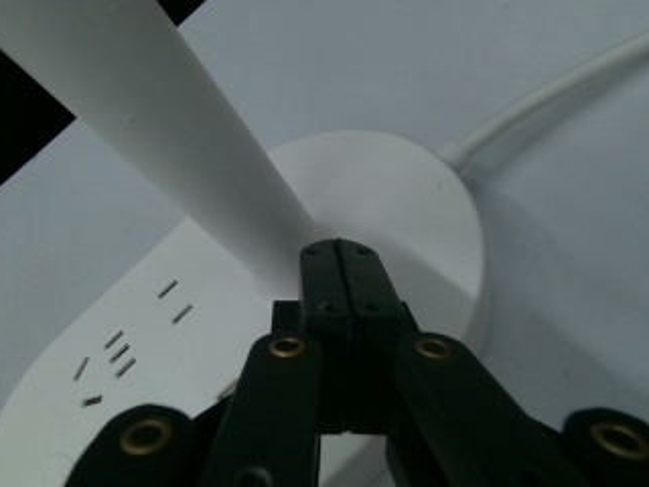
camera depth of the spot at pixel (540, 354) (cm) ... 12.2
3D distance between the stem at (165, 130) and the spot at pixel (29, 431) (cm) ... 12.1
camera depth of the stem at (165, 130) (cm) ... 7.3
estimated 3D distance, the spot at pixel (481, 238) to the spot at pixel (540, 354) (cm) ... 3.8
